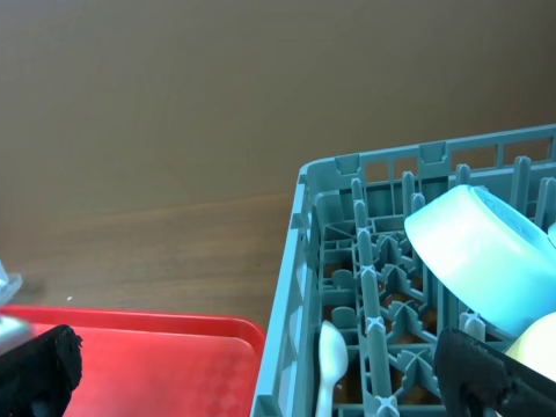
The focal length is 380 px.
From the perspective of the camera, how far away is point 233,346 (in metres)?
0.35

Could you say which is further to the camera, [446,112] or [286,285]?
[446,112]

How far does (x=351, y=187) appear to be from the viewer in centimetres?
42.9

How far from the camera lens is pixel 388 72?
0.54 m

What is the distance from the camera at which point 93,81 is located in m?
0.61

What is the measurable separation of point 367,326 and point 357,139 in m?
0.41

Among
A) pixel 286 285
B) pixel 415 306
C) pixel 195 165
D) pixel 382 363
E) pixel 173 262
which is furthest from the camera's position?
pixel 195 165

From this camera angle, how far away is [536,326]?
0.16 metres

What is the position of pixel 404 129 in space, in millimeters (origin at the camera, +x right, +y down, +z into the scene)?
(188, -119, 571)

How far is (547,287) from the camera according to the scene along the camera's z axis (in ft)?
0.76

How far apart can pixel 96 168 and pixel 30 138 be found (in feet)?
0.45

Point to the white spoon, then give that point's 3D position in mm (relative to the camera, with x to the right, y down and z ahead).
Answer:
(330,359), at (37, 108, 271)

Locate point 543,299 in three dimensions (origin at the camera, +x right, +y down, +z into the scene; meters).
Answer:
(0.159, 0.055, 0.233)

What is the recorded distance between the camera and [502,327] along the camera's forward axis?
9.35 inches

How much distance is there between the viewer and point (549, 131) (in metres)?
0.41

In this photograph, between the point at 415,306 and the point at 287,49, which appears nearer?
the point at 415,306

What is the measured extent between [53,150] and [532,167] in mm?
748

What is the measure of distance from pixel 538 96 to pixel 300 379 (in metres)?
0.52
